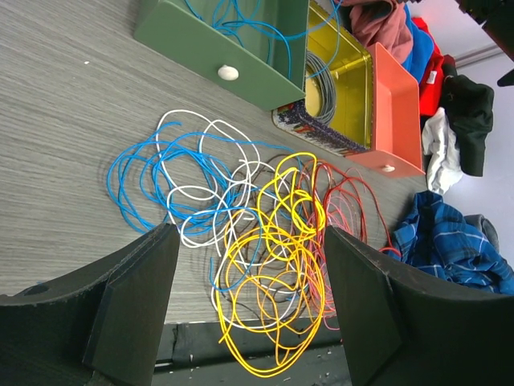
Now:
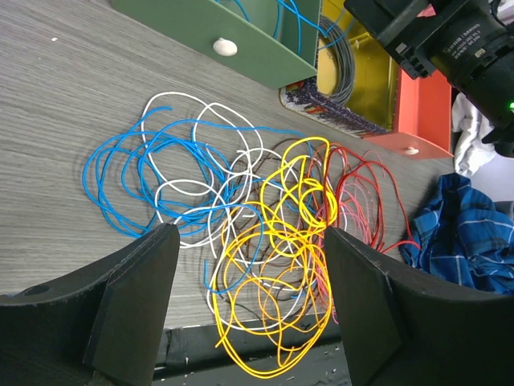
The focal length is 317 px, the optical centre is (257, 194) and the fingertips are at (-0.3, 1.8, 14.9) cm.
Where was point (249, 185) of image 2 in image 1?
[247, 193]
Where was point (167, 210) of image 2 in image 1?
[177, 212]
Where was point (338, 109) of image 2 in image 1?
[323, 128]
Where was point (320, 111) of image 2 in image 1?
[307, 130]
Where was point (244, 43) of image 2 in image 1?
[244, 69]
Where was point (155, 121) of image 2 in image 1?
[167, 134]
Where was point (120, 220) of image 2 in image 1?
[137, 220]
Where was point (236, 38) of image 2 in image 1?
[237, 64]
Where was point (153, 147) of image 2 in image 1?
[166, 156]
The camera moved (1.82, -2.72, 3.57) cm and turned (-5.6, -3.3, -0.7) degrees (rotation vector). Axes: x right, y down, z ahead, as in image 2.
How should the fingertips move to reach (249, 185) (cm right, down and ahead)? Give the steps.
Match in image 1: (247, 193)
Lens distortion: small
Corrected for the turn = (247, 193) rotated by (5.6, 3.3, 0.7) degrees = (265, 162)
Shift in y = 162 - 185 = -23 px
Pixels from centre = 162 - 194 = -32 px
Depth = (focal length * move down - pixels from centre * move ahead) / shift = (317 * (-2.72) - (-32) * 3.57) / (-23) = (-862.24 - (-114.24)) / (-23) = -748 / (-23) = 32.5 cm
Right of the camera = (x - centre x) * depth / focal length = (249 - 257) * 32.5 / 317 = -0.8 cm
Down from the camera = (y - centre y) * depth / focal length = (185 - 194) * 32.5 / 317 = -0.9 cm
From the fingertips = (right, down, depth) - fingertips = (-0.8, -0.9, 32.5) - (-0.3, 1.8, 14.9) = (-0.5, -2.7, 17.6) cm
Between the fingers? no
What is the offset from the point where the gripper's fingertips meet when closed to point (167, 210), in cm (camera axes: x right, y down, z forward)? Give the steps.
Match in image 1: (177, 212)
Lens distortion: small
Corrected for the turn = (177, 212) rotated by (5.6, 3.3, 0.7) degrees = (196, 180)
Shift in y = 180 - 210 = -30 px
Pixels from centre = 180 - 194 = -14 px
Depth = (focal length * move down - pixels from centre * move ahead) / shift = (317 * (-2.72) - (-14) * 3.57) / (-30) = (-862.24 - (-49.98)) / (-30) = -812.26 / (-30) = 27.1 cm
Right of the camera = (x - centre x) * depth / focal length = (167 - 257) * 27.1 / 317 = -7.7 cm
Down from the camera = (y - centre y) * depth / focal length = (210 - 194) * 27.1 / 317 = 1.4 cm
From the fingertips = (right, down, depth) - fingertips = (-7.7, 1.4, 27.1) - (-0.3, 1.8, 14.9) = (-7.4, -0.4, 12.2) cm
Between the fingers? no
